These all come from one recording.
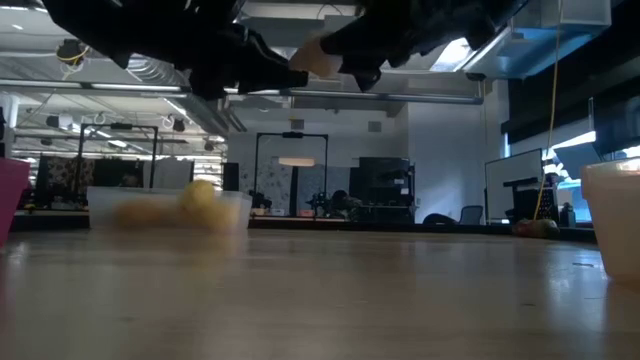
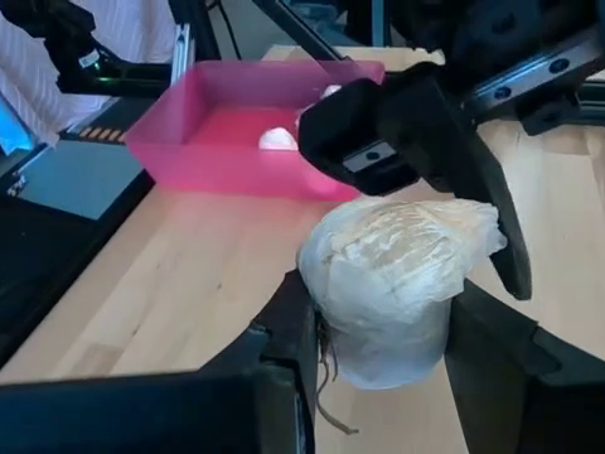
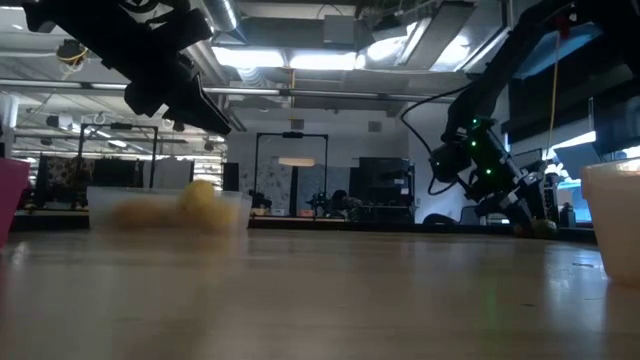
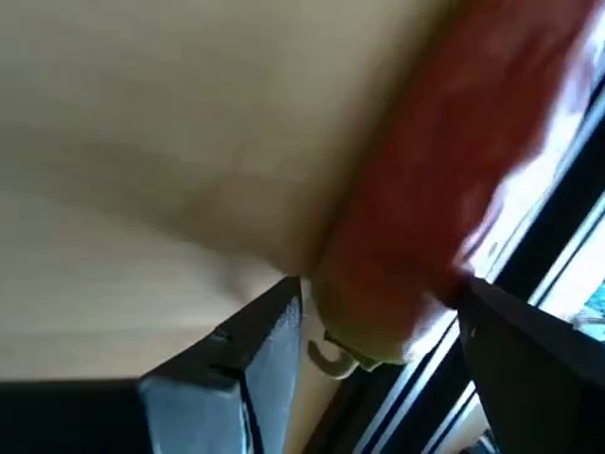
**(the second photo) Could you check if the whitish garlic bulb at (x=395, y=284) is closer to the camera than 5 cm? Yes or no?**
no

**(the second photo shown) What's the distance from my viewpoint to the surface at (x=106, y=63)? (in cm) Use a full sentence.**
The distance between the lens and the surface at (x=106, y=63) is 67.0 cm.

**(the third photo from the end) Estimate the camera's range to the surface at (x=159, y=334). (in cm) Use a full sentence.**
Seen from the camera, the surface at (x=159, y=334) lies at a depth of 34.6 cm.

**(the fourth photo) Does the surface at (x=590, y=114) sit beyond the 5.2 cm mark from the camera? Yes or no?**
yes

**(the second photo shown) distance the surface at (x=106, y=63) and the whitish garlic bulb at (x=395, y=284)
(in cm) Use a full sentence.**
The vector from the surface at (x=106, y=63) to the whitish garlic bulb at (x=395, y=284) has a length of 72.2 cm.

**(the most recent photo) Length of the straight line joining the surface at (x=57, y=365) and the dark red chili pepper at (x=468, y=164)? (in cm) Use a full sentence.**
The distance separating the surface at (x=57, y=365) and the dark red chili pepper at (x=468, y=164) is roughly 10.8 cm.

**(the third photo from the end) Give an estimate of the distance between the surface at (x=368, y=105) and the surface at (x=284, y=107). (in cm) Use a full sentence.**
distance from the surface at (x=368, y=105) to the surface at (x=284, y=107) is roughly 41.8 cm

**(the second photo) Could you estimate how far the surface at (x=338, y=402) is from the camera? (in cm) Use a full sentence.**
From where the picture was taken, the surface at (x=338, y=402) is about 28.2 cm away.

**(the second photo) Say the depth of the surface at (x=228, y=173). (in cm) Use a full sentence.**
Along the camera's viewing axis, the surface at (x=228, y=173) is 43.3 cm out.

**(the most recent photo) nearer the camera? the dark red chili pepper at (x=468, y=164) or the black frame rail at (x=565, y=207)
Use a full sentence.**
Of the black frame rail at (x=565, y=207) and the dark red chili pepper at (x=468, y=164), the one nearer the lens is the dark red chili pepper.

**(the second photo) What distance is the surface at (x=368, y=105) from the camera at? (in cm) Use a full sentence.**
From where the picture was taken, the surface at (x=368, y=105) is about 16.0 cm away.

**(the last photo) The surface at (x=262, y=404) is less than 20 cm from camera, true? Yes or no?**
yes

